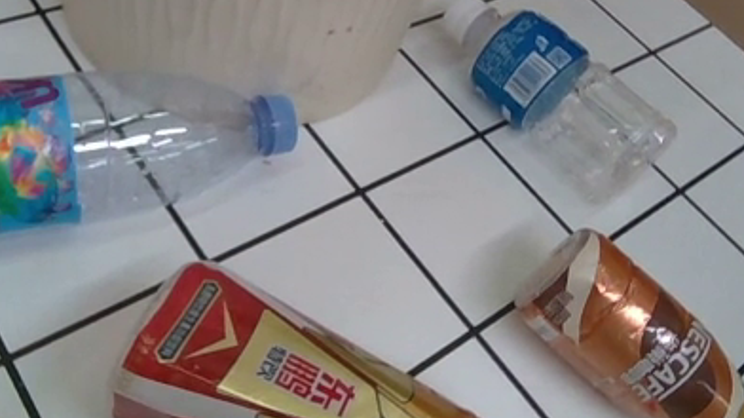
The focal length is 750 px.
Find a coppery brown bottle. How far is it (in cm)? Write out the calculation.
Location: (640, 339)
Edge pixels: (604, 395), (684, 306)
Apparent span = sqrt((684 - 604)**2 + (395 - 306)**2) = 120 px
Physical span ~ 5.7 cm
Distance = focal length * physical span / apparent span = 750 * 5.7 / 120 = 35.6 cm
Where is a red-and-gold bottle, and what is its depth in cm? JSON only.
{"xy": [308, 415], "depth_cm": 27.3}
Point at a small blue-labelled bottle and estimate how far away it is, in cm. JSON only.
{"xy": [545, 73], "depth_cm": 44.7}
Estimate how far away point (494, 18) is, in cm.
48.7
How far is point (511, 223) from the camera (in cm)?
44.2
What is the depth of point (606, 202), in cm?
47.1
